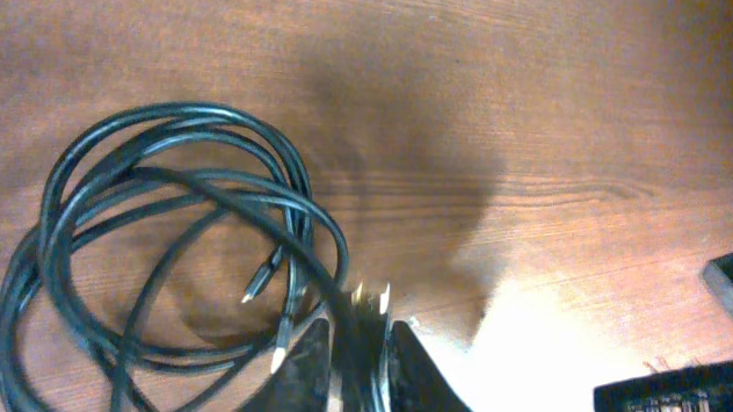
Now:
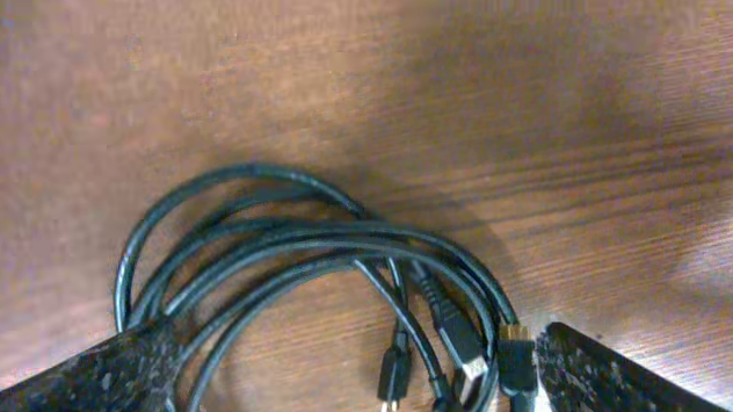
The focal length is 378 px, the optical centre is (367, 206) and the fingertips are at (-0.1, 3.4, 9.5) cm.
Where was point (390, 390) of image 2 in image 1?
[254, 288]
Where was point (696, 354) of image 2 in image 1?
[459, 311]
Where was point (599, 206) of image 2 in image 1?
[412, 210]
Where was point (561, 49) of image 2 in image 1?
[399, 109]
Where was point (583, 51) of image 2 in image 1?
[412, 114]
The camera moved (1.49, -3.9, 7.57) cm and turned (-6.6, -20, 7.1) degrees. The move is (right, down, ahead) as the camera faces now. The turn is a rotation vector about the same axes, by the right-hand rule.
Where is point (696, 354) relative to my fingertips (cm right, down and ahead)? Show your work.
Match in image 1: (459, 311)
Lens distortion: small
Corrected for the turn = (459, 311) rotated by (6.6, 20, -7.1) degrees = (626, 256)
Disparity in y = 256 - 354 = -98 px
Pixels from centre = 256 - 206 = 50 px
Depth = (focal length * move down - pixels from centre * move ahead) / disparity = (378 * (-3.9) - 50 * 7.57) / (-98) = (-1474.2 - 378.5) / (-98) = -1852.7 / (-98) = 18.9 cm
Right of the camera ~ 16.7 cm
Down from the camera ~ 7.5 cm
From the fingertips = (right, down, depth) - fingertips = (16.7, 7.5, 18.9) - (-0.1, 3.4, 9.5) = (16.8, 4.1, 9.4) cm
Between the fingers? no
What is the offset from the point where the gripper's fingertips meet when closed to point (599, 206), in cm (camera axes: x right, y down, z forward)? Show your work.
Match in image 1: (412, 210)
Lens distortion: small
Corrected for the turn = (412, 210) rotated by (6.6, 20, -7.1) degrees = (556, 149)
Disparity in y = 149 - 206 = -57 px
Pixels from centre = 149 - 206 = -57 px
Depth = (focal length * move down - pixels from centre * move ahead) / disparity = (378 * (-3.9) - (-57) * 7.57) / (-57) = (-1474.2 - (-431.49)) / (-57) = -1042.71 / (-57) = 18.3 cm
Right of the camera = (x - centre x) * depth / focal length = (599 - 367) * 18.3 / 378 = 11.2 cm
Down from the camera = (y - centre y) * depth / focal length = (206 - 206) * 18.3 / 378 = 0.0 cm
From the fingertips = (right, down, depth) - fingertips = (11.2, 0.0, 18.3) - (-0.1, 3.4, 9.5) = (11.3, -3.4, 8.8) cm
Between the fingers? no
